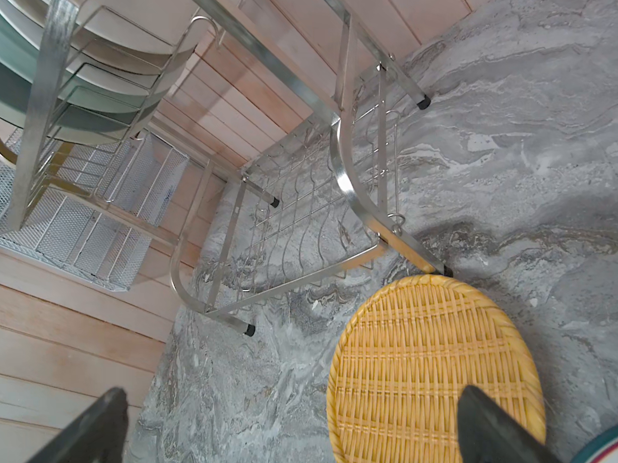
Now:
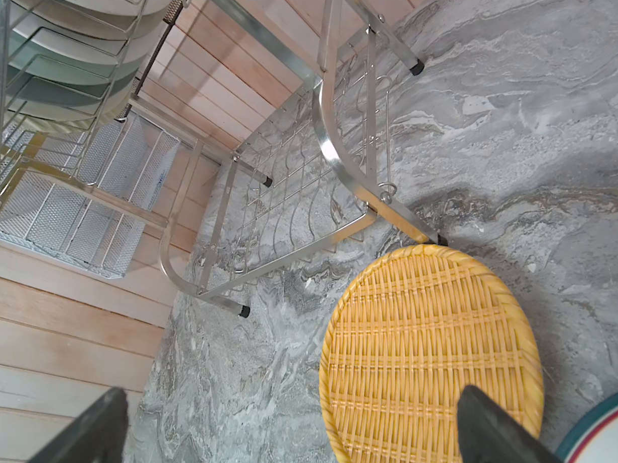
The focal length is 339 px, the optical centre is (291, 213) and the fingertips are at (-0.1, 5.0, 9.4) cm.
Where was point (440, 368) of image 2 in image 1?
[446, 395]
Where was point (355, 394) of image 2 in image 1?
[362, 418]
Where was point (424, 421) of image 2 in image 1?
[430, 447]
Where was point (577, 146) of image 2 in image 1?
[576, 189]
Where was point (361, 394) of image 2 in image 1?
[368, 418]
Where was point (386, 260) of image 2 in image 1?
[393, 287]
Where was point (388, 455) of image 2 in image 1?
out of view
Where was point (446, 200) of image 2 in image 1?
[451, 232]
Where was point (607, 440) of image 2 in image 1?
out of view
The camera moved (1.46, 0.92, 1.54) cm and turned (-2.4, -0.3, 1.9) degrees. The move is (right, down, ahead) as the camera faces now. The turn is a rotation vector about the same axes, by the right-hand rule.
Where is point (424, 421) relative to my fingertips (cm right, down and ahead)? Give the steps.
Match in image 1: (430, 447)
Lens distortion: small
With the camera's turn undone = (430, 447) rotated by (2.4, 0.3, -1.9) degrees = (436, 423)
Disparity in x = 436 − 424 = 12 px
Pixels from centre = 436 − 291 = 145 px
Depth = (focal length × move right − pixels from centre × move ahead) ÷ disparity = (339 × 1.46 − 145 × 1.54) ÷ 12 = (494.94 − 223.3) ÷ 12 = 271.64 ÷ 12 = 22.6 cm
Right of the camera ≈ 9.0 cm
Down from the camera ≈ 13.0 cm
Offset = (right, down, depth) − fingertips = (9.0, 13.0, 22.6) − (-0.1, 5.0, 9.4) = (9.1, 8.0, 13.2) cm
Is that point where the fingertips would close? no
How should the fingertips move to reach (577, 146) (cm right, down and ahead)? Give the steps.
Match in image 1: (576, 189)
Lens distortion: small, but non-square pixels can throw off triangulation
Depth ≈ 23.9 cm
Right of the camera ≈ 20.4 cm
Down from the camera ≈ -4.4 cm
Offset = (right, down, depth) − fingertips = (20.4, -4.4, 23.9) − (-0.1, 5.0, 9.4) = (20.5, -9.4, 14.5) cm
Is that point where the fingertips would close? no
